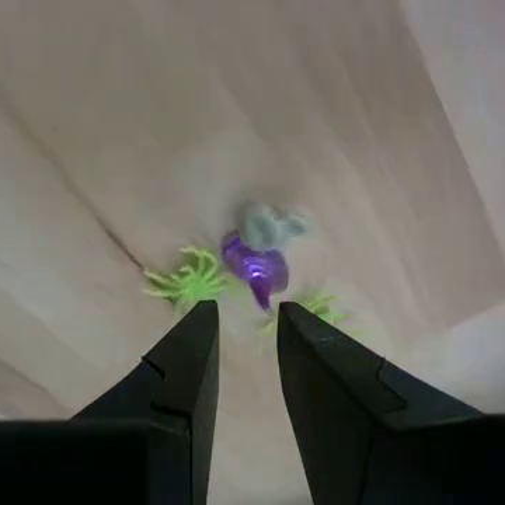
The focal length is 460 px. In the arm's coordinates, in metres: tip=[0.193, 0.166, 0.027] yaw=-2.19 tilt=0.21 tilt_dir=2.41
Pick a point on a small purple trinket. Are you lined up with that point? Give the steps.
Small purple trinket: pixel (260, 267)
Going straight down, the gripper lands at: (253, 263)
Gap right in the image: about 0.001 m
Gap up in the image: about -0.002 m
Image right, in the arm's axes = (cos(yaw), sin(yaw)) = (cos(-2.19), sin(-2.19)) = (-0.580, -0.814)
Image up, in the arm's axes = (-sin(yaw), cos(yaw)) = (0.814, -0.580)
Move = gap right * image right + gap up * image up = 0.001 * (-0.580, -0.814) + (-0.002) * (0.814, -0.580) = (-0.002, 0.000) m
New position = tip + move = (0.193, 0.166) + (-0.002, 0.000) = (0.191, 0.166) m
Distance to move = sqrt((-0.002)^2 + 0.000^2) = 0.002 m
Lined up (within 0.02 m)? 0.002 < 0.02, so yes
